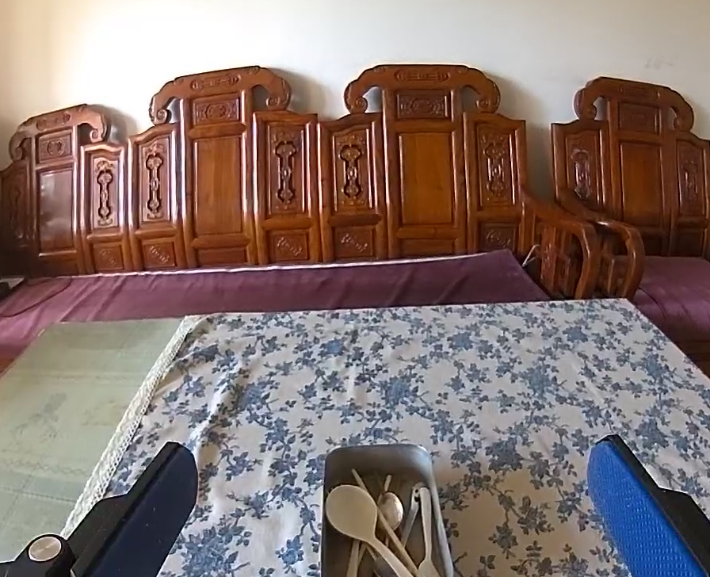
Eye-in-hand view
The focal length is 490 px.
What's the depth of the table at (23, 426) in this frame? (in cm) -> Depth: 67.4 centimeters.
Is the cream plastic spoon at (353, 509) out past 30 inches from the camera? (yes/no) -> no
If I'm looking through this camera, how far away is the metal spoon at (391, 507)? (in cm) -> Its depth is about 50.1 centimeters.
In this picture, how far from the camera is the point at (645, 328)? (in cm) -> Around 87.8 centimeters.
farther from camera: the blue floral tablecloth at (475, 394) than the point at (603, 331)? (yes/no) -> no
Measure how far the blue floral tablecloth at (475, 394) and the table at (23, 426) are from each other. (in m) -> It comes to 0.768 meters.
